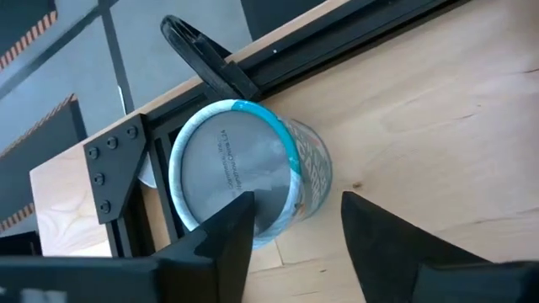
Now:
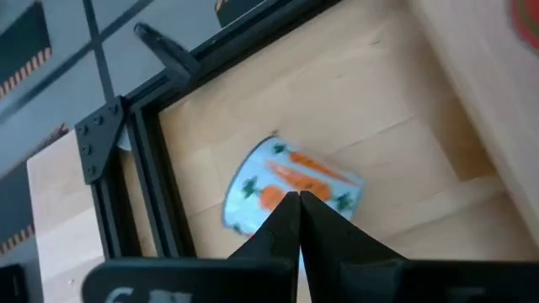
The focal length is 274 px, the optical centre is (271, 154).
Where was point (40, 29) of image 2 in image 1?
out of view
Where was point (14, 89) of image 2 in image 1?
[21, 56]
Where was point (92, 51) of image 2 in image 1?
[99, 17]
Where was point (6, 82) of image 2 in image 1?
[13, 48]
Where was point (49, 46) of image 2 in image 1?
[55, 10]
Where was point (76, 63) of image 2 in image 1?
[83, 30]
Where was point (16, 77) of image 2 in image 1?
[23, 43]
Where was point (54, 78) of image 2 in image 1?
[61, 46]
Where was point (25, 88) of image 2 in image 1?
[32, 55]
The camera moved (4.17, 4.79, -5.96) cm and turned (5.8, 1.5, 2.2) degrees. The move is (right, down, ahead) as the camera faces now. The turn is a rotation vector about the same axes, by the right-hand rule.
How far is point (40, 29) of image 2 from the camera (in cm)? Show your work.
Match in image 1: out of view, so can't triangulate
Estimated depth ~ 210.2 cm
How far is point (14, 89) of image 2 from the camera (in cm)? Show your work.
Match in image 1: (21, 56)
Lens distortion: small
Corrected for the turn = (21, 56) rotated by (-5.8, -1.5, -2.2) degrees = (12, 94)
Parallax in y = 94 - 89 = 5 px, too small to triangulate
Estimated depth ~ 213.6 cm
